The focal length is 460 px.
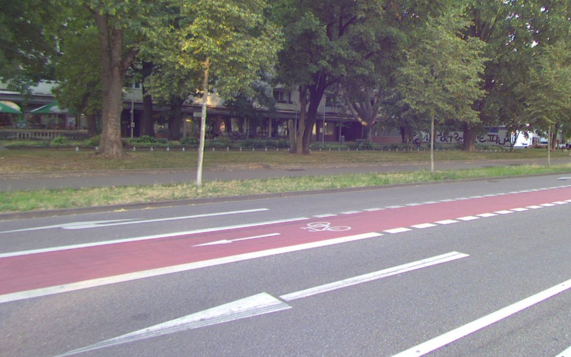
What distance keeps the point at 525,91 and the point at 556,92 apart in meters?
3.93

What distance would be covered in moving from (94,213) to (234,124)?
55358mm

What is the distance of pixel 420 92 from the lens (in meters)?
17.8

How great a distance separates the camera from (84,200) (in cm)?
1021

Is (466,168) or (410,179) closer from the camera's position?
(410,179)

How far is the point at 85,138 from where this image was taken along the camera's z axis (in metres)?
33.2

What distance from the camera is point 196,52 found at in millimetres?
12127

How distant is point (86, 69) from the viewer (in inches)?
815

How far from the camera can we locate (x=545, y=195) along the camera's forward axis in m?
12.2

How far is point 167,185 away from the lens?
13.4 meters

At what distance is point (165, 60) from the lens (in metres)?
11.7

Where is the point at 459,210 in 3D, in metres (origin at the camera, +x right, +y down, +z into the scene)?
(3.72, 0.67, 9.59)

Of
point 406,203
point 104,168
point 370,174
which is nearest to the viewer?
point 406,203

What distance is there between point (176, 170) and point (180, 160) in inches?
70.5

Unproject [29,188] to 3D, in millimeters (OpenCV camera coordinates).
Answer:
(-6220, 207, 11979)

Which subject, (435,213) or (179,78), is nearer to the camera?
(435,213)

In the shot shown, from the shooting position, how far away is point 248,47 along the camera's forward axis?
1164 centimetres

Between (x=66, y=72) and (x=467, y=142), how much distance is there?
25618mm

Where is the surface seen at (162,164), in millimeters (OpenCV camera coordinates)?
(-4435, -502, 17315)

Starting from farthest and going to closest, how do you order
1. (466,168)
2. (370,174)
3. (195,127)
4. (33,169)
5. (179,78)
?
(195,127) > (466,168) > (370,174) > (33,169) > (179,78)

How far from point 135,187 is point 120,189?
592 millimetres

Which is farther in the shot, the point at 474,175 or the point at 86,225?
the point at 474,175

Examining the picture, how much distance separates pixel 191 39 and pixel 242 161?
27.8 ft
